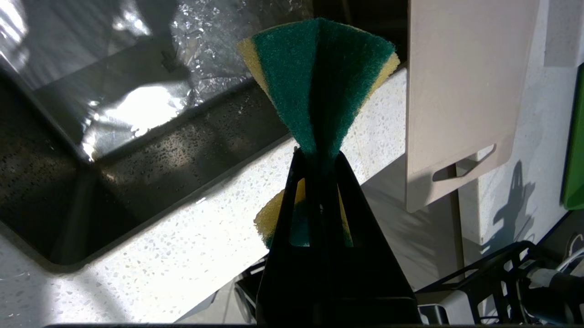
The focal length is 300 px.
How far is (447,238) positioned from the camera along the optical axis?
2.125ft

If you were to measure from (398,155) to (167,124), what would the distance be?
1.027 feet

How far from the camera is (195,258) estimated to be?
266mm

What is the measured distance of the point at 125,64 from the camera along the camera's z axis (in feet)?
1.238

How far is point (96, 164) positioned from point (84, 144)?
2.9cm

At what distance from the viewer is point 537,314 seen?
486 millimetres

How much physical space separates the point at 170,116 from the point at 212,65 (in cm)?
9.5

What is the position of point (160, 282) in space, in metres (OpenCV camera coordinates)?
(-0.115, 0.100, 0.256)

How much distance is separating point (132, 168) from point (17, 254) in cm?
19.0

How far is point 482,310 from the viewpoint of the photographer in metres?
0.495

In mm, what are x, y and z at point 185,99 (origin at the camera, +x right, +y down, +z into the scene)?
(-152, -96, 420)

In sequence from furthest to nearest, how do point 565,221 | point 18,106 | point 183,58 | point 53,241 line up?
point 565,221 → point 183,58 → point 18,106 → point 53,241

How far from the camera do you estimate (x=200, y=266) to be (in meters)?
0.271

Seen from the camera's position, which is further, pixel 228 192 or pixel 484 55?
pixel 484 55

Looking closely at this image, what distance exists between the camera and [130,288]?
24.5cm

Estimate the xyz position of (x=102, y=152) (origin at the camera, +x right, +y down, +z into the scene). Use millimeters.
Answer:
(-249, -19, 385)

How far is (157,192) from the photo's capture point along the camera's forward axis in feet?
1.175

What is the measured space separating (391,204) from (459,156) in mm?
386

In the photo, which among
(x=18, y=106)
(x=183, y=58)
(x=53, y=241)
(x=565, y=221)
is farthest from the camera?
(x=565, y=221)

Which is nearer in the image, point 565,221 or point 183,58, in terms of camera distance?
point 183,58

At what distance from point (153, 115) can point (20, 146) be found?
0.151 m

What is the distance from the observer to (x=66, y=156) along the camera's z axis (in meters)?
0.357
